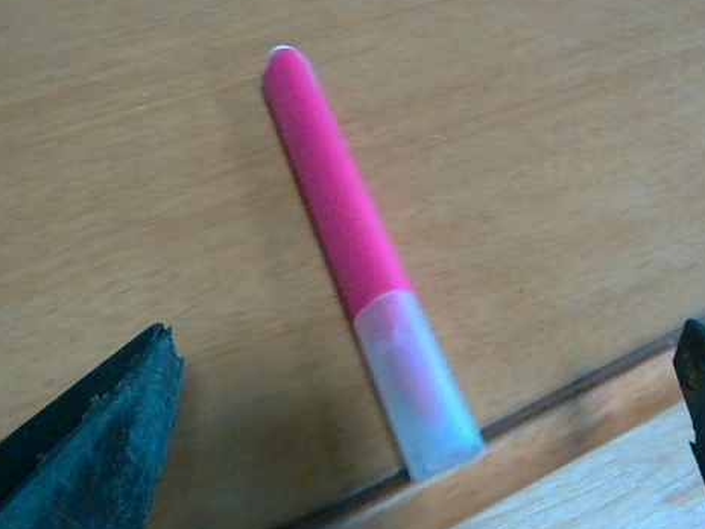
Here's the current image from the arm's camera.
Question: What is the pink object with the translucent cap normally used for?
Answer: It is normally used for writing or drawing.

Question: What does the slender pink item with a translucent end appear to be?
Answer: It appears to be a capped marker pen.

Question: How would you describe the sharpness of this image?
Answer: Soft and slightly blurry.

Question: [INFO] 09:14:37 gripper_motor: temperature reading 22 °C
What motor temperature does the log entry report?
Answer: The log entry reports a gripper motor temperature of 22 °C.

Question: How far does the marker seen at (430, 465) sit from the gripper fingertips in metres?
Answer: 0.027

